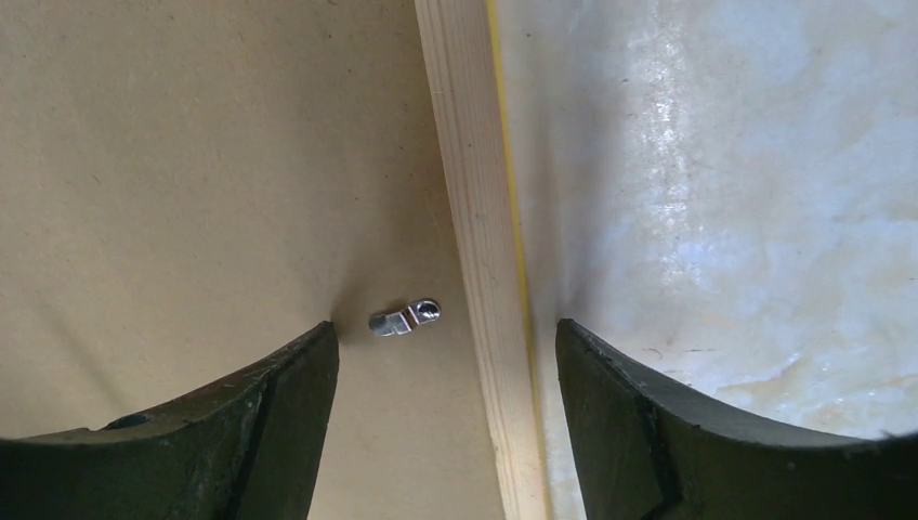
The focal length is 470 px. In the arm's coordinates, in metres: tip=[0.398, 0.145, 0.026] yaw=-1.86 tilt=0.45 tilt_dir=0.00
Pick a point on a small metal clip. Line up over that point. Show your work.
Small metal clip: pixel (390, 324)
Going straight down, the gripper lands at: (448, 320)
Offset right in the picture ≈ -0.019 m
Offset up in the picture ≈ -0.002 m
Picture right, in the arm's axes = (cos(yaw), sin(yaw)) = (cos(-1.86), sin(-1.86)) = (-0.285, -0.958)
Picture up, in the arm's axes = (-sin(yaw), cos(yaw)) = (0.958, -0.285)
Move = offset right × picture right + offset up × picture up = -0.019 × (-0.285, -0.958) + (-0.002) × (0.958, -0.285) = (0.003, 0.019) m
Goal = tip + move = (0.398, 0.145) + (0.003, 0.019) = (0.401, 0.164) m
Distance to move = √(0.003² + 0.019²) = 0.019 m
Lined up to begin with (within 0.02 m)? 0.019 < 0.02, so yes
